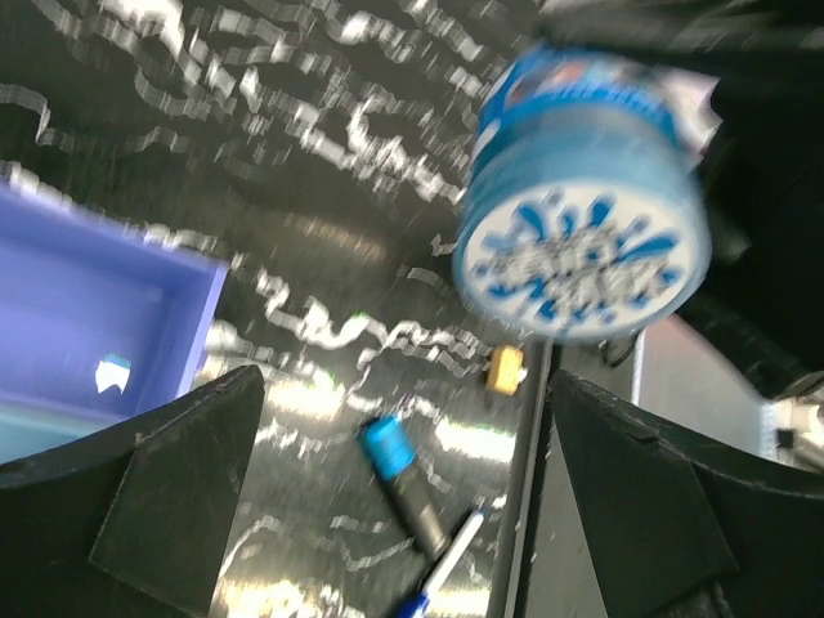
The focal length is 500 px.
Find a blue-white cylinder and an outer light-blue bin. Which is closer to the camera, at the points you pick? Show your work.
Blue-white cylinder: pixel (585, 237), depth ~ 12.3 cm
Outer light-blue bin: pixel (107, 312), depth ~ 25.1 cm
Comparison: 12.3 < 25.1
Closer: blue-white cylinder
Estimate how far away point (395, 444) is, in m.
0.330
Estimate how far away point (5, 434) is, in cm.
22.4
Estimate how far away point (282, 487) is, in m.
0.300
